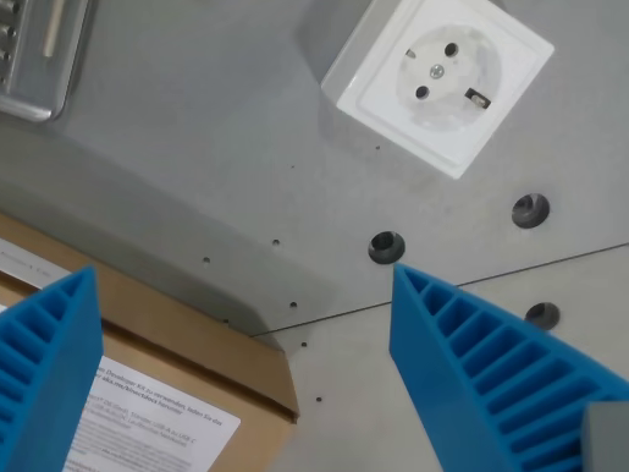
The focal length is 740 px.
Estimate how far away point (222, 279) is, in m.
0.379
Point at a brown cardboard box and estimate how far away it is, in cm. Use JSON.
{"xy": [155, 335], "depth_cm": 33.4}
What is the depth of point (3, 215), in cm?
35.7
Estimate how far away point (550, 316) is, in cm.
39.0
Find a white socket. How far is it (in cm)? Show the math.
Position in the image: (435, 66)
Edges: (362, 20), (505, 116)
Size in the image = √((505 - 362)² + (116 - 20)²) = 172 px
Real size ≈ 7.2 cm
Distance = focal length × real size / size in the image = 740 × 7.2 / 172 = 31.0 cm
